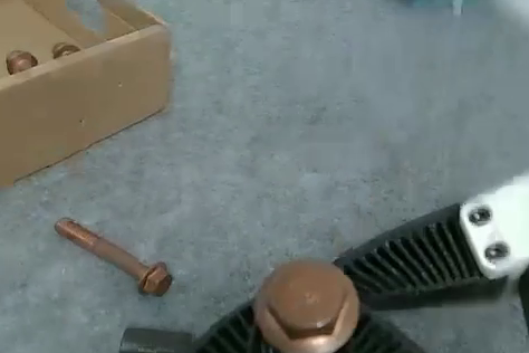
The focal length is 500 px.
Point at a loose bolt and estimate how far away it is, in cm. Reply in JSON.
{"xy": [106, 256], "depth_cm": 28.0}
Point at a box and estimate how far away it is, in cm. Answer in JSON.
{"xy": [79, 77], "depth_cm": 29.2}
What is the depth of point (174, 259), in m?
0.297
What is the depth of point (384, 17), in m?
0.582
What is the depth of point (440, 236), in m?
0.136
